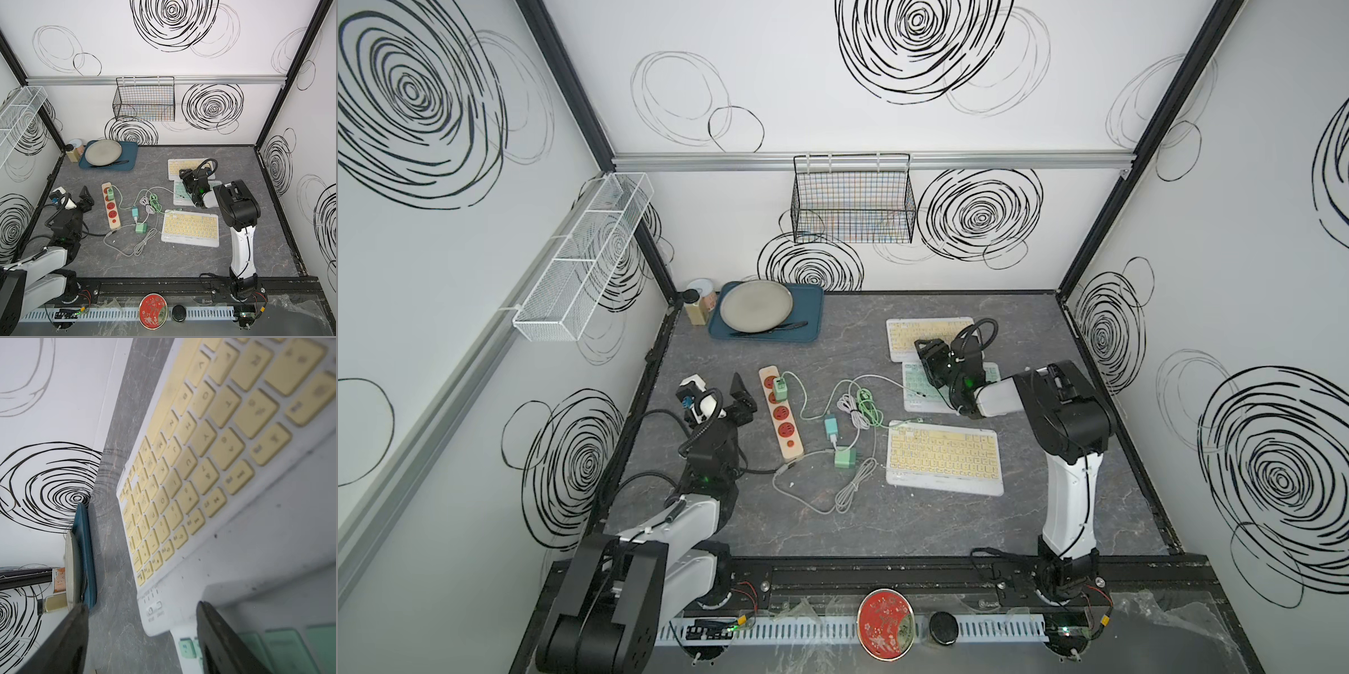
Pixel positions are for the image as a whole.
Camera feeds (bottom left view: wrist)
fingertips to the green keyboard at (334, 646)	3 inches
